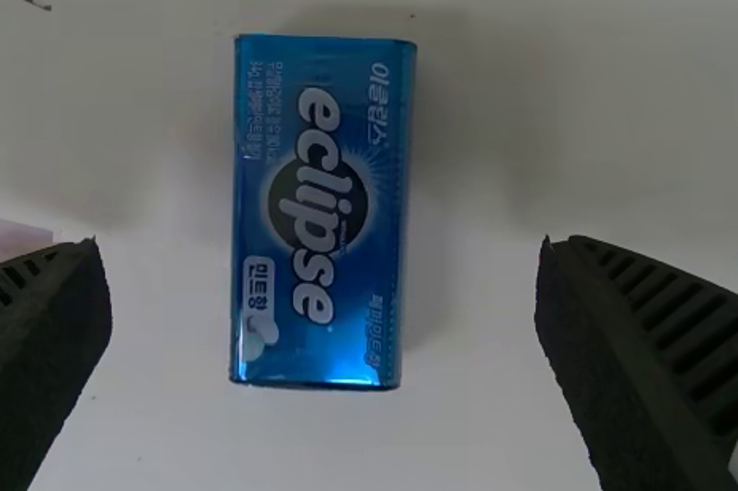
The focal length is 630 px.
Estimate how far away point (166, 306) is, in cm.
16.2
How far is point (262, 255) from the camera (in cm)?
13.3
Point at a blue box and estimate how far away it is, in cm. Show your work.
Location: (322, 104)
Opposite edges: (312, 388), (326, 39)
Size in pixels = √((326 − 312)² + (388 − 39)²) = 349 px
Actual size ≈ 7.4 cm
Depth = focal length × actual size ÷ size in pixels = 630 × 7.4 ÷ 349 = 13.4 cm
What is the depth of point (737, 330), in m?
0.084
